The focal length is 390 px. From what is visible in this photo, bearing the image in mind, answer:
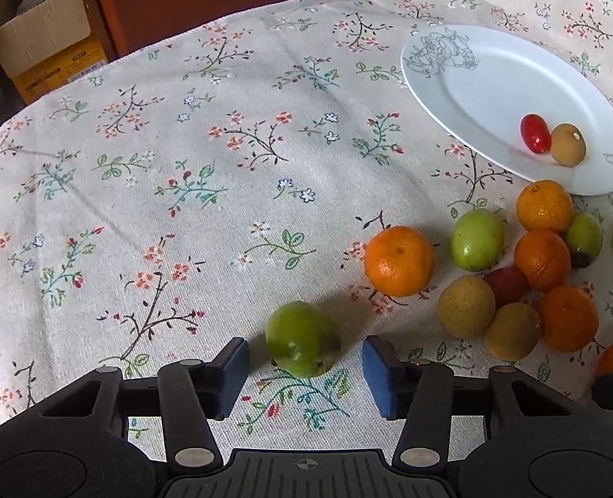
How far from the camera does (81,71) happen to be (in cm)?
38.4

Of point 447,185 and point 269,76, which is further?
point 269,76

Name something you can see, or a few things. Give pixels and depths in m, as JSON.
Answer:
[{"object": "green fruit", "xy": [302, 338], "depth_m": 0.136}]

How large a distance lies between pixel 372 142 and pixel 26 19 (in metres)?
0.404

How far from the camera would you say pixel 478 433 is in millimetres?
142

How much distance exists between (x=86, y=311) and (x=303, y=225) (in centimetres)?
12.3

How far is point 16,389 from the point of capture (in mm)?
146

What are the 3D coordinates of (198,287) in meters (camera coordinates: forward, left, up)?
(0.183, 0.053, -0.019)

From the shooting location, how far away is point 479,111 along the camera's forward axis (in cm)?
24.2

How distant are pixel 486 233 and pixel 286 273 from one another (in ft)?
0.326

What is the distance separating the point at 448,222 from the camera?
201mm

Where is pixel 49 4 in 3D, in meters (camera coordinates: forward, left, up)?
(0.290, 0.284, 0.271)

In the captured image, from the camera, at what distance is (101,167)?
0.224m

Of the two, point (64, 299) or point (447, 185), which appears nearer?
point (64, 299)

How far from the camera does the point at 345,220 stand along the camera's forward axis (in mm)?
202

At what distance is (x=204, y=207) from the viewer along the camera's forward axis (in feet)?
0.677

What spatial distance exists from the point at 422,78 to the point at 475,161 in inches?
2.93

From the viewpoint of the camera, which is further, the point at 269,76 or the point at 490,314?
the point at 269,76
